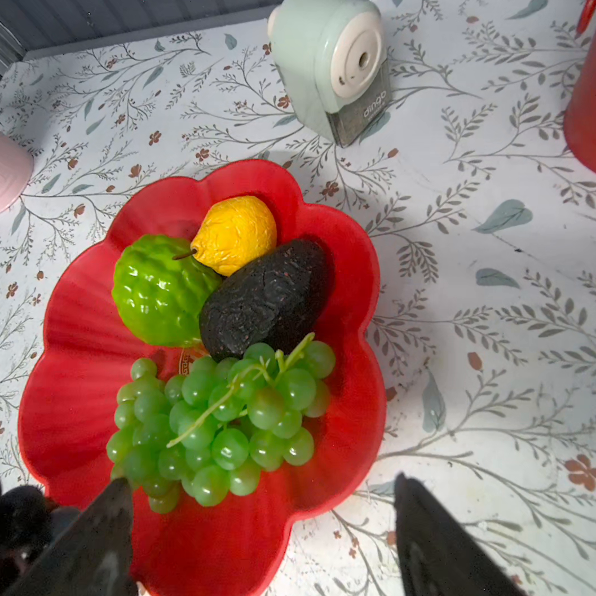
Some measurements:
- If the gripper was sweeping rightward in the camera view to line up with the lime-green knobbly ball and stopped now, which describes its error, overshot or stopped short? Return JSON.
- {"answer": "overshot"}
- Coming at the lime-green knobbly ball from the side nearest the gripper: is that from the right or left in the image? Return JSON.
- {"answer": "right"}
